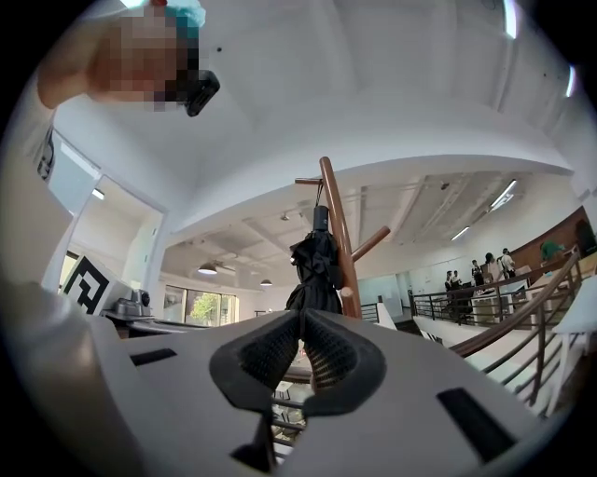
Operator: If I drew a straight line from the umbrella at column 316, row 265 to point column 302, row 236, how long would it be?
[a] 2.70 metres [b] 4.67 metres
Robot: b
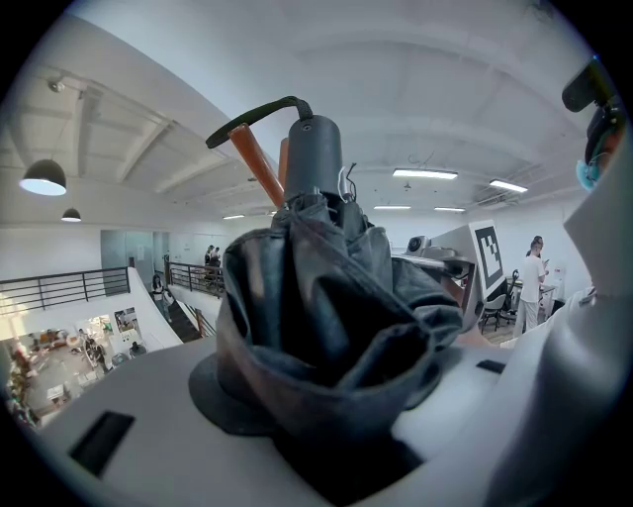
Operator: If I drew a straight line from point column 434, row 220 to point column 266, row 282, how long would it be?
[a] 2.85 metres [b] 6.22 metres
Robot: b
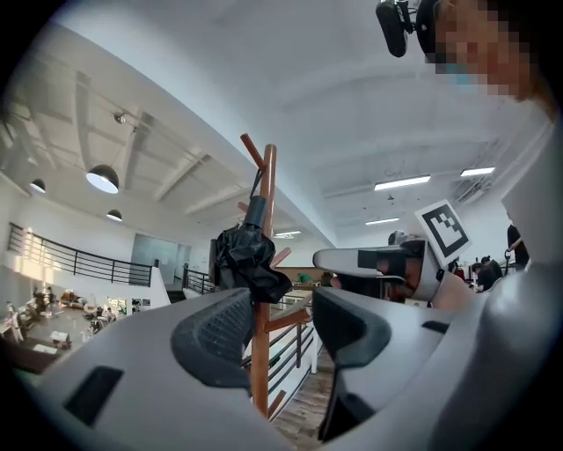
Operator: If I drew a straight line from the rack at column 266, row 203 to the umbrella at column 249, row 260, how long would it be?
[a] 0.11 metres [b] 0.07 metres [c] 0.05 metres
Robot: a
